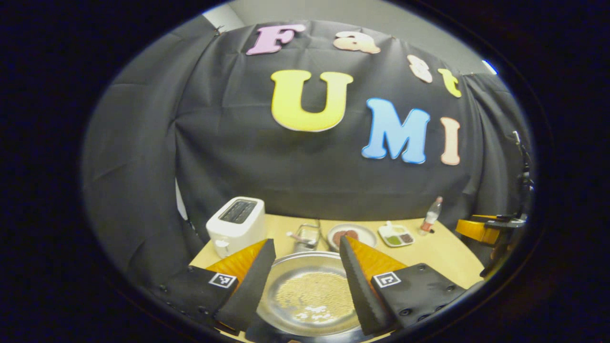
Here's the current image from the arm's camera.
how far away is the point at (186,206) from the camera in this shot
No need to be exact. -> 0.68 m
how far away is the point at (405,100) from the camera in this shot
No need to be exact. -> 0.48 m
how far away is the point at (209,268) from the camera in this shot
No need to be exact. -> 0.07 m
how far away is the point at (194,90) from the camera in this shot
No need to be exact. -> 0.45 m
how far away is the point at (195,96) from the camera in this shot
No need to be exact. -> 0.46 m
